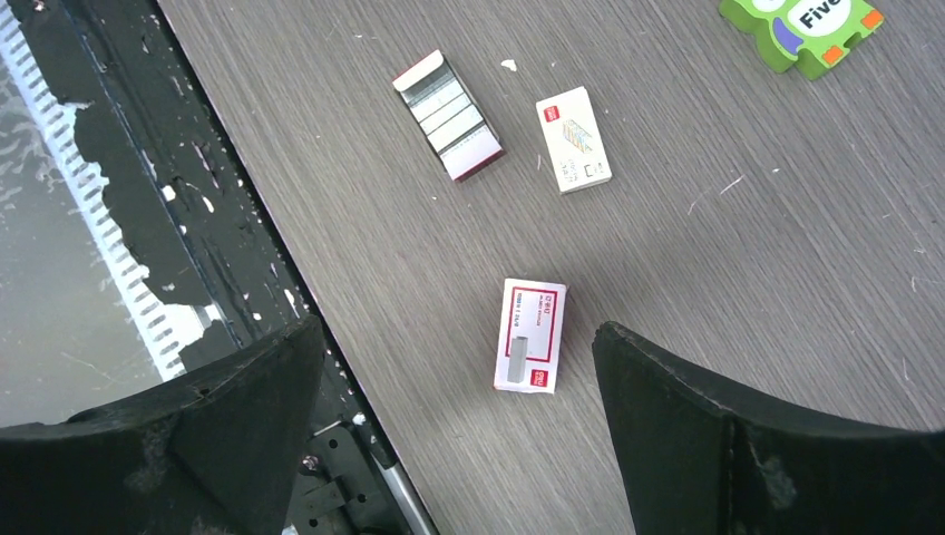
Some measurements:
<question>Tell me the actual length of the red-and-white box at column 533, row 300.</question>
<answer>2.6 inches</answer>
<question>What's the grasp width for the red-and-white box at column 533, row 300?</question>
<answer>1.4 inches</answer>
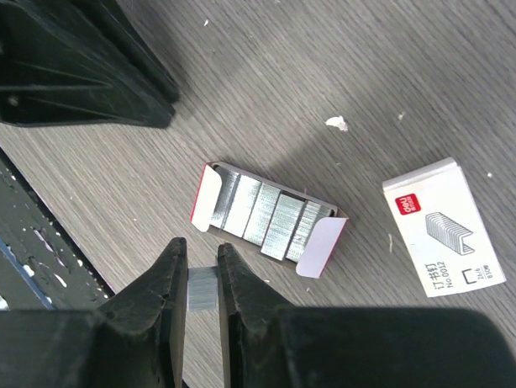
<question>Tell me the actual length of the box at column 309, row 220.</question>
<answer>2.9 inches</answer>
